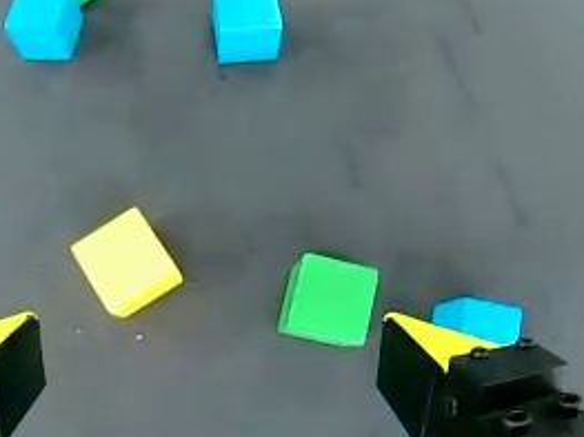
To help someone find the blue cube located at (245, 7), should I tell them to look left of the yellow cube located at (121, 256) in the image?
Answer:
no
If you number the objects in this photo along a horizontal line so that the yellow cube located at (121, 256) gets a smaller number than the blue cube located at (245, 7), do you start counting from the right or left?
Answer:
left
